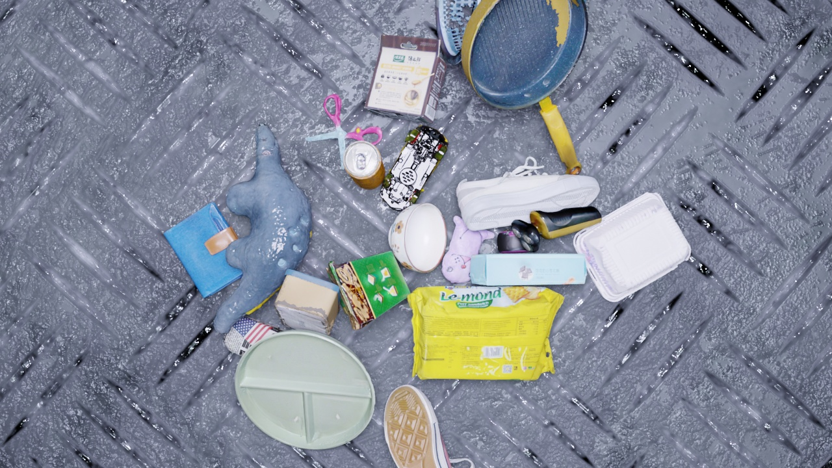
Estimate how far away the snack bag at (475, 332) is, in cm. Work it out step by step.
Opposite edges: (407, 299), (564, 301)
Actual span: about 25.2 cm
Span in the image = sqrt((564 - 407)^2 + (301 - 299)^2) = 157 px
Focal length: about 600 px
Depth = focal length * actual span / span in the image = 600 * 25.2 / 157 = 96.3 cm
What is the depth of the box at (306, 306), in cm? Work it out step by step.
Opposite edges: (278, 293), (338, 313)
Actual span: about 9.8 cm
Span in the image = sqrt((338 - 278)^2 + (313 - 293)^2) = 63 px
Depth = focal length * actual span / span in the image = 600 * 9.8 / 63 = 93.3 cm
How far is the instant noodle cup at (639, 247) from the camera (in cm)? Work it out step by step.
Opposite edges: (587, 272), (676, 221)
Actual span: about 17.1 cm
Span in the image = sqrt((676 - 587)^2 + (272 - 221)^2) = 103 px
Depth = focal length * actual span / span in the image = 600 * 17.1 / 103 = 99.6 cm
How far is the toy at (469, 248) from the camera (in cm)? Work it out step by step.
Opposite edges: (478, 230), (453, 283)
Actual span: about 9.9 cm
Span in the image = sqrt((478 - 453)^2 + (283 - 230)^2) = 59 px
Depth = focal length * actual span / span in the image = 600 * 9.9 / 59 = 100.7 cm
